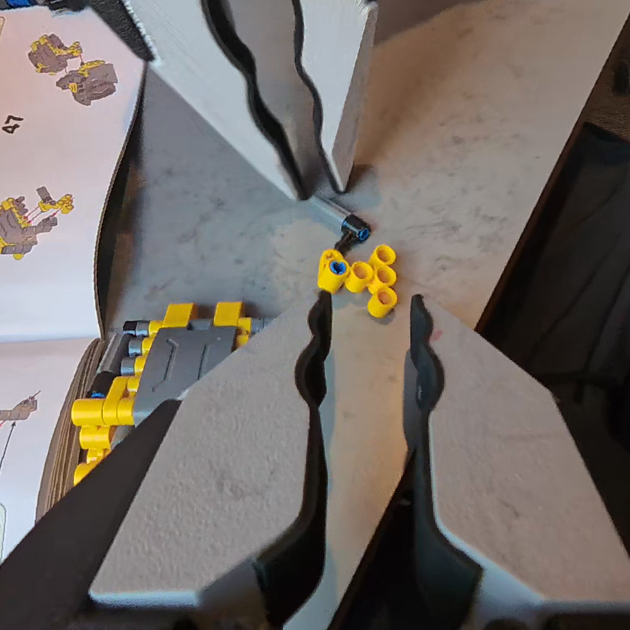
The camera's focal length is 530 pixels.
Please report the distance between the lens and the spot at pixel (96, 355). In inches, please. Reply in plain English.
7.2 inches, roughly.
Is it the spot at pixel (45, 332) or the spot at pixel (610, 17) that's farther from the camera? Reply in plain English.
The spot at pixel (610, 17) is more distant.
Estimate the camera's range to the spot at pixel (375, 599). In inches, please. Reply in plain English.
5.6 inches.
How far is it from the spot at pixel (96, 355) over to the spot at pixel (142, 29)? In inches, please. Reply in plain English.
approx 3.9 inches
Depth ordering question: the spot at pixel (525, 551) in front of the spot at pixel (576, 285) relative to the camera?
yes
Please report the distance between the lens and the spot at pixel (142, 29). In inches, please. Reply in plain English.
6.0 inches.
